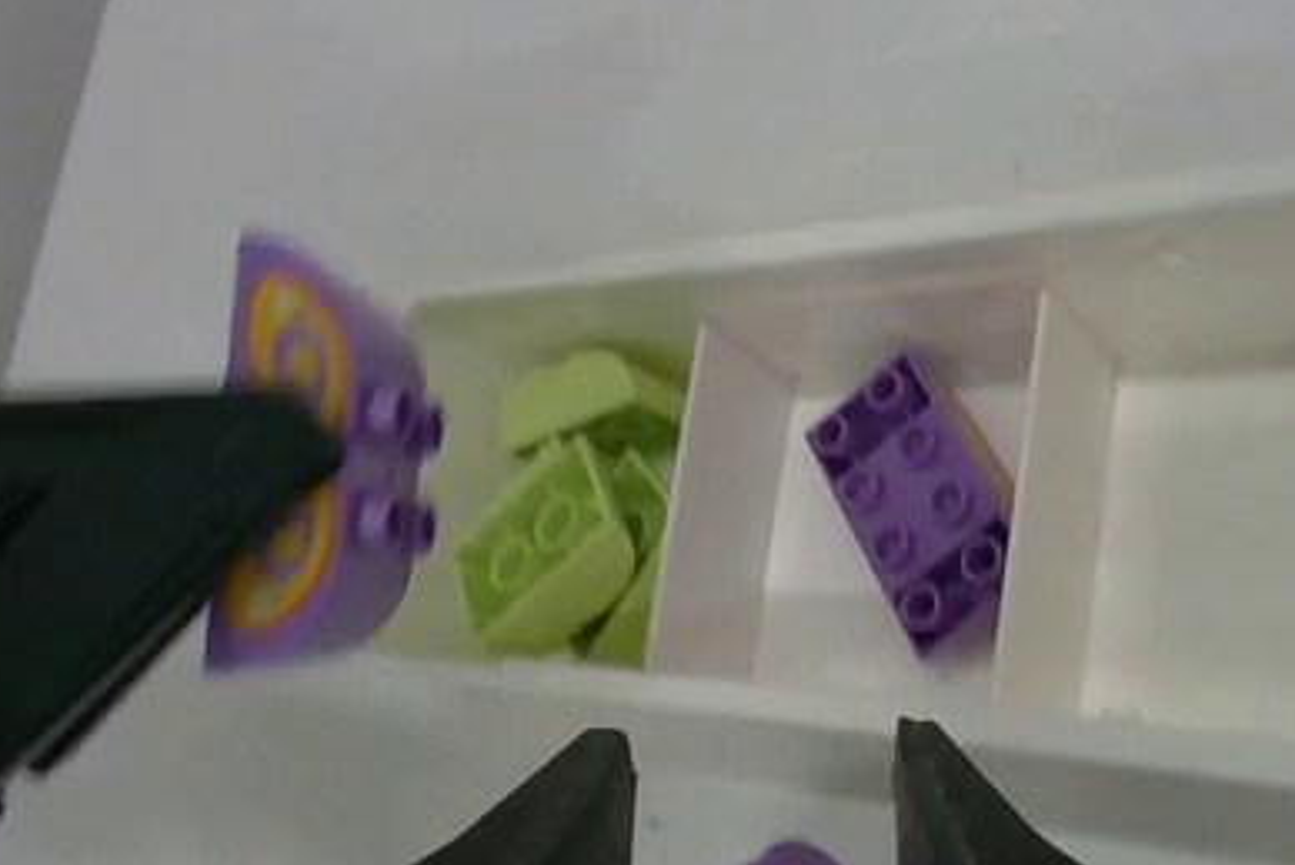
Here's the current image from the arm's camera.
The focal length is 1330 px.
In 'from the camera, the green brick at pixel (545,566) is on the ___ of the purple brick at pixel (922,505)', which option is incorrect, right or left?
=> right
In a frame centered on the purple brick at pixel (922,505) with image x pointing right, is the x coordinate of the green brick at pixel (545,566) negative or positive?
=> negative
